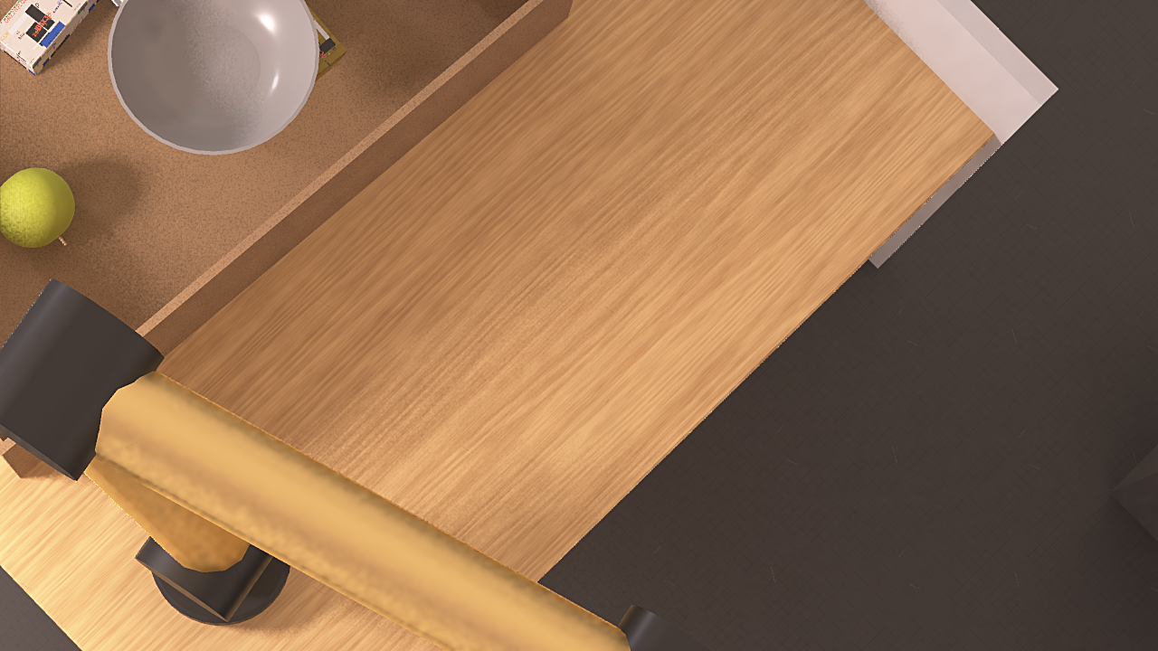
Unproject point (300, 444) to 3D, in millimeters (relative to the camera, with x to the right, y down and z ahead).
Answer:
(-230, 98, 2766)

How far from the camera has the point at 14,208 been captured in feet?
8.890

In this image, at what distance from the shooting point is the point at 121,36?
2.656 meters

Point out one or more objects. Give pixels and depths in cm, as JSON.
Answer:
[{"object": "bowl", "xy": [213, 69], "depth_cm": 268.7}]

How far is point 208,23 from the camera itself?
269.4cm

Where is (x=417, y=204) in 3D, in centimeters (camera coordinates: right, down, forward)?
(-13.5, -10.1, 280.4)

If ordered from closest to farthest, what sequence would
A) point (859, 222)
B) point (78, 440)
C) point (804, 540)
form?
point (78, 440) → point (859, 222) → point (804, 540)

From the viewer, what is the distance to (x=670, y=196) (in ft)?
9.261

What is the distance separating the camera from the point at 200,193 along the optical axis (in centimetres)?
278.8

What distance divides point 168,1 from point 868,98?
1.978 ft

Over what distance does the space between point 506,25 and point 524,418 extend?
34.0cm

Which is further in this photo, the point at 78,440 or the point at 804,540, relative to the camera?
the point at 804,540

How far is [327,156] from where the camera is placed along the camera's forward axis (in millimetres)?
2801

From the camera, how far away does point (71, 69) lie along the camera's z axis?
2.795 m

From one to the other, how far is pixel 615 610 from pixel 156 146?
0.852m

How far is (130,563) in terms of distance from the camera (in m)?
2.740

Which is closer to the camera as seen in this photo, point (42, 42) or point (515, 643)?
point (515, 643)

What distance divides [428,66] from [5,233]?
0.381 meters
